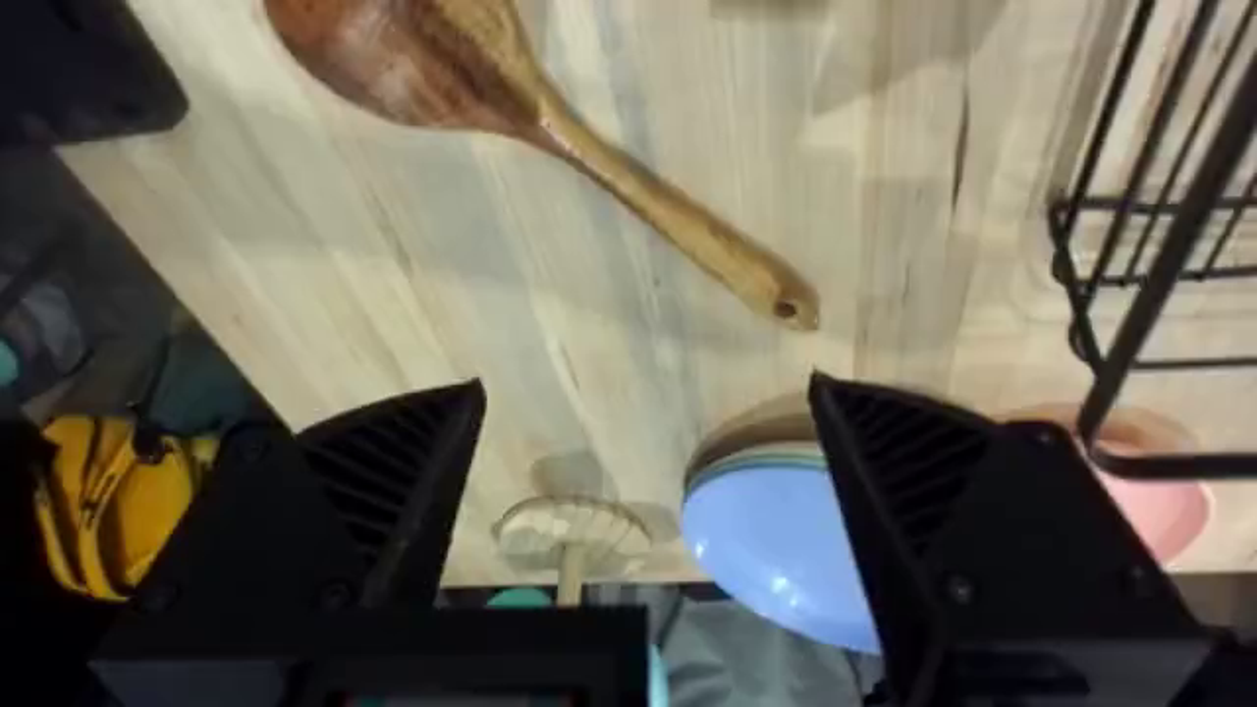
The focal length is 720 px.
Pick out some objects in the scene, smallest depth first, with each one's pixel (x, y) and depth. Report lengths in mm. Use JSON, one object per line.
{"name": "black wire dish rack", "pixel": [1177, 217], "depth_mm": 167}
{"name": "wooden spoon", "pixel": [431, 63], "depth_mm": 238}
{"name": "black plastic object", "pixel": [73, 71], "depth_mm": 246}
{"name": "pink bowl", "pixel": [1167, 517], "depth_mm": 399}
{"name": "blue bowl", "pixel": [768, 529], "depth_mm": 412}
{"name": "yellow backpack", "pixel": [105, 511], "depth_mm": 1371}

